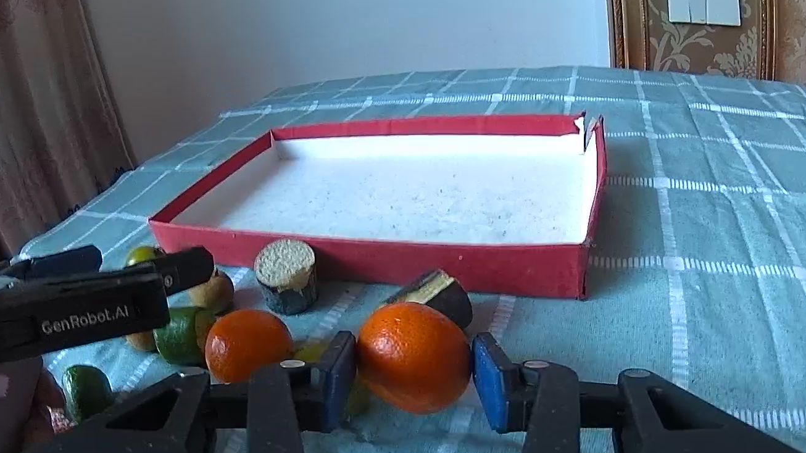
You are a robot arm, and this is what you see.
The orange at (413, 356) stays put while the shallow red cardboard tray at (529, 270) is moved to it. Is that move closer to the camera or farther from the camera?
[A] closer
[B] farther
A
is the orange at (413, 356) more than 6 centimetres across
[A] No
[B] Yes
A
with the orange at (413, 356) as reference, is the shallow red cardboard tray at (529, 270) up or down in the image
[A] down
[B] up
B
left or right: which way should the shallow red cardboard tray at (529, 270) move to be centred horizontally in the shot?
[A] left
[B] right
A
